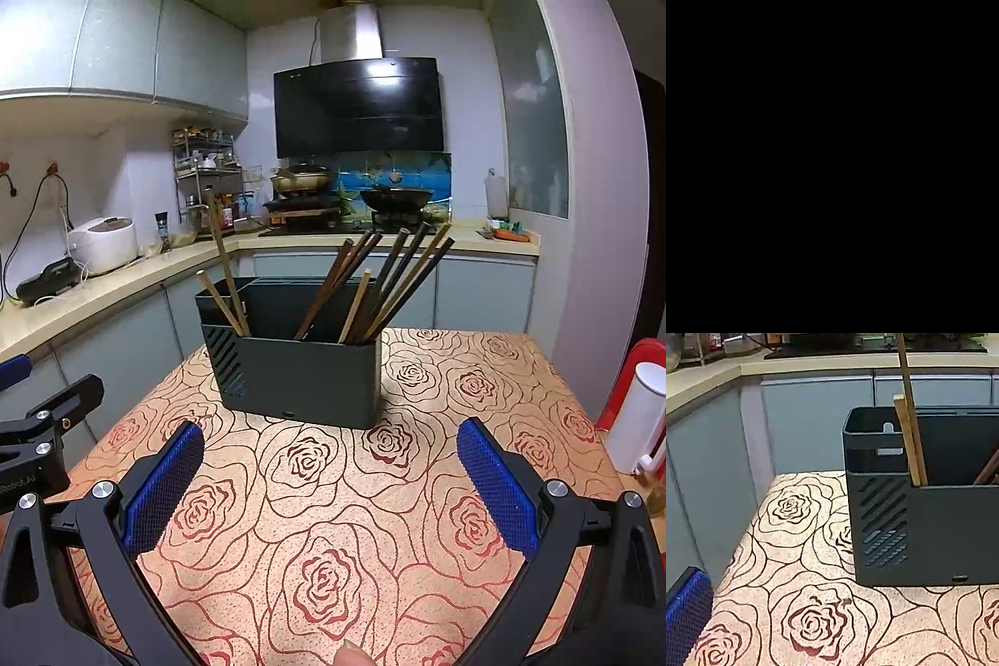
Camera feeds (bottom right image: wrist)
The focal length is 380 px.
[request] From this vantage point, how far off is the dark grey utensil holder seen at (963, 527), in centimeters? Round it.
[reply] The dark grey utensil holder seen at (963, 527) sits about 33 centimeters away.
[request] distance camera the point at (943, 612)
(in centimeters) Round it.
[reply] Close to 34 centimeters.
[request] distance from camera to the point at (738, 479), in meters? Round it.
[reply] Somewhere near 1.24 meters.
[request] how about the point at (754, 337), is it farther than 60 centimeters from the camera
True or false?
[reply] True.
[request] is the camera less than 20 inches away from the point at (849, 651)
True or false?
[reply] True.
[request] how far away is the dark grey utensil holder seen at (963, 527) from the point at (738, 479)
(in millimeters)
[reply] Roughly 1014 millimeters in a straight line.
